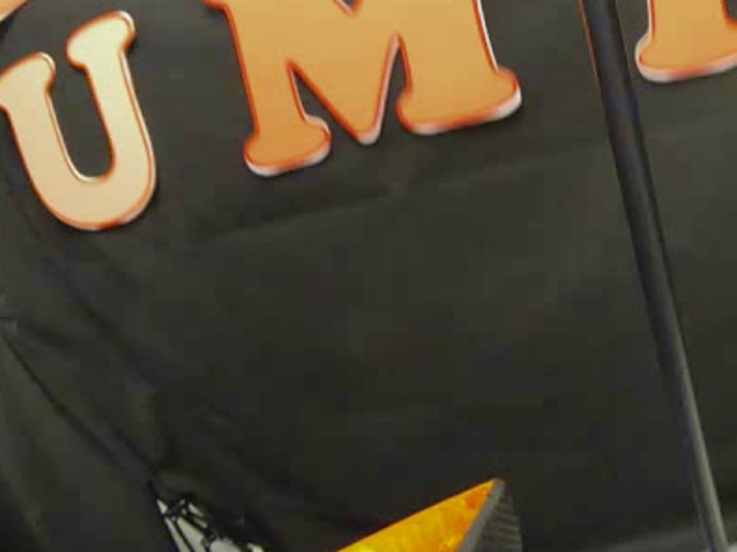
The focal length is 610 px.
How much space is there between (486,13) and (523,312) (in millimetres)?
486

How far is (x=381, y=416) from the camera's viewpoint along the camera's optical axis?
1.001 metres

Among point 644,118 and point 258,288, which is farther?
point 258,288

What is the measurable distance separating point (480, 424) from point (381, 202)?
18.25 inches

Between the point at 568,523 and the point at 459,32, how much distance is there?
106.2 cm

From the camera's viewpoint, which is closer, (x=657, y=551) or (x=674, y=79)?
(x=674, y=79)

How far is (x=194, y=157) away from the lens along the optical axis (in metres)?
0.828

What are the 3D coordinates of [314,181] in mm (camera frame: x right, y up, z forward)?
(-79, 141, 810)

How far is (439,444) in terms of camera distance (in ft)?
3.334

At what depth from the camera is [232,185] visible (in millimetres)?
837

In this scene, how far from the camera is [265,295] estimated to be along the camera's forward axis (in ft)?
2.999

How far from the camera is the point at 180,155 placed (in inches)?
32.77

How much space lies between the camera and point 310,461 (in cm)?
108.8

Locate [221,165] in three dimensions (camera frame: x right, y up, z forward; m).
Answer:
(-0.222, 0.166, 0.826)

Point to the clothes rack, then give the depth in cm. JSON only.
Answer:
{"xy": [639, 215], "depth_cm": 29.4}

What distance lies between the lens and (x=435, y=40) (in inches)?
27.37

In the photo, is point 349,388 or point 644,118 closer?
point 644,118

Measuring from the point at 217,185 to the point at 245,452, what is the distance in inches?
23.01
